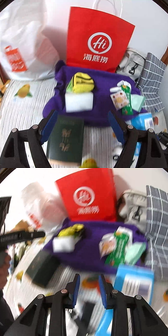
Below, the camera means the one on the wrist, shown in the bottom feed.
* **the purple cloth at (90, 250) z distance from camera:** 27 cm
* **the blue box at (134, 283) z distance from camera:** 12 cm
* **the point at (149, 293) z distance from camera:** 10 cm
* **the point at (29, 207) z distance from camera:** 28 cm
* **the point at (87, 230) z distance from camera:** 35 cm
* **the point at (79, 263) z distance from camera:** 21 cm
